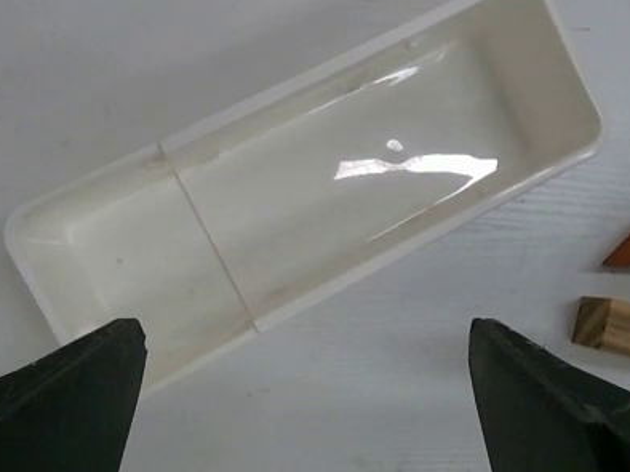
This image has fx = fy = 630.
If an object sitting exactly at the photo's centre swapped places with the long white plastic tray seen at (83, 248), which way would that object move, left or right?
left
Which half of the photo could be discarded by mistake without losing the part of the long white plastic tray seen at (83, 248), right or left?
right
